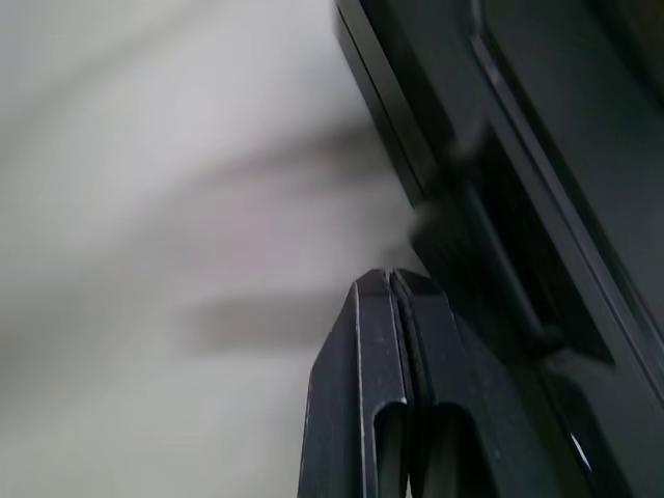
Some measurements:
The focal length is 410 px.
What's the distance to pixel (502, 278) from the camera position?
79mm.
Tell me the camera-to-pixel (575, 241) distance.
67mm.
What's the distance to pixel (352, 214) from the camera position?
117mm.
